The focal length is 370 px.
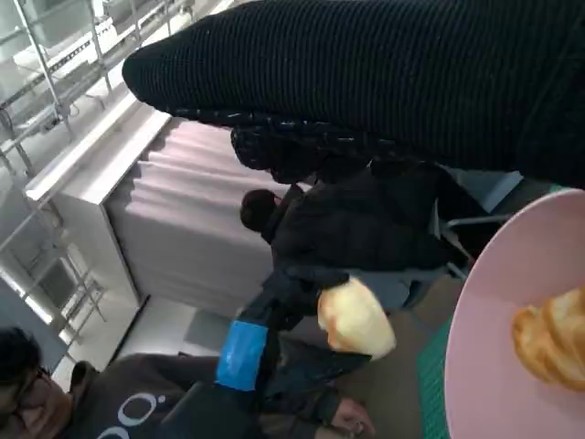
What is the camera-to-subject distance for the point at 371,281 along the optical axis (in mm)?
1163

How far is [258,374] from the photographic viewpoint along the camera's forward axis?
9.86 inches

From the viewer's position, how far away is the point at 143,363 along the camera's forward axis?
0.734 m

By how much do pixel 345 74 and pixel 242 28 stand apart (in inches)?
1.03

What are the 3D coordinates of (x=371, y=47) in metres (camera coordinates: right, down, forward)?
(0.017, -0.036, 0.077)

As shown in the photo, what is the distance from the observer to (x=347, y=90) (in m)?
0.081

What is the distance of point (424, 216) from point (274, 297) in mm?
1036

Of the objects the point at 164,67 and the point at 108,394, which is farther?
the point at 108,394

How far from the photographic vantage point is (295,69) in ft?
0.269

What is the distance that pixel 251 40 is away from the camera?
0.273 feet

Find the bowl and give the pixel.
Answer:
(482, 331)

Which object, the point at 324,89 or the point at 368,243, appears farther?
the point at 368,243

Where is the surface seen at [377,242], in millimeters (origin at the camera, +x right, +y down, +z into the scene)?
(252, 73, 1085)

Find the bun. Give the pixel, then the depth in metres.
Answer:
[356,318], 0.269 metres

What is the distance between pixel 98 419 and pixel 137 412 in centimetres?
7.1

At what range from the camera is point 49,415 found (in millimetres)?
620

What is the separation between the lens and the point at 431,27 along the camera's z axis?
0.073 m

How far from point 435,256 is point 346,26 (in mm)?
1122
